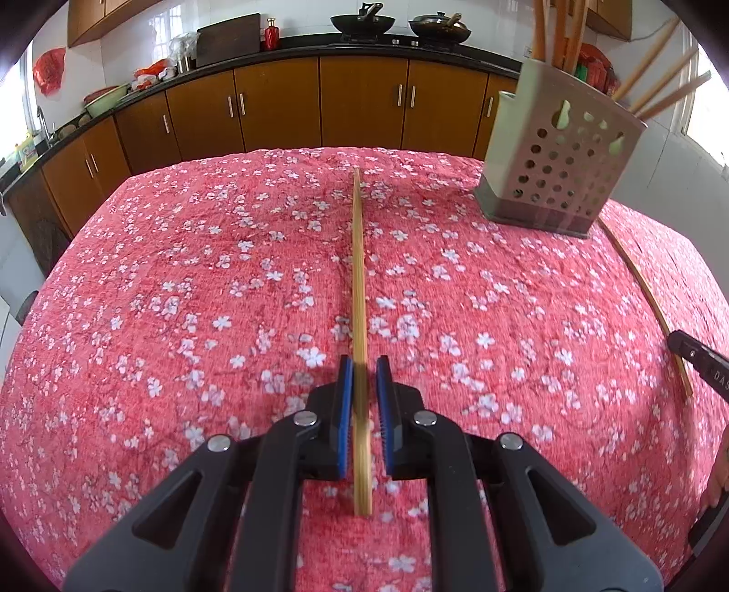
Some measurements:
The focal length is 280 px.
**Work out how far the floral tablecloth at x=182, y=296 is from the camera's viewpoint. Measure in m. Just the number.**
0.150

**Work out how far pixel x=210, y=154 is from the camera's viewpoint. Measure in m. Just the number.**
1.105

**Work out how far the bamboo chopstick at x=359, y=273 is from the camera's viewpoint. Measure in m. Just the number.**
0.159

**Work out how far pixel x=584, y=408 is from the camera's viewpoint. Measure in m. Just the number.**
0.111

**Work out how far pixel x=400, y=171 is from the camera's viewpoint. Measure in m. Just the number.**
0.255

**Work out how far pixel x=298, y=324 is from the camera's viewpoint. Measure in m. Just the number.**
0.143

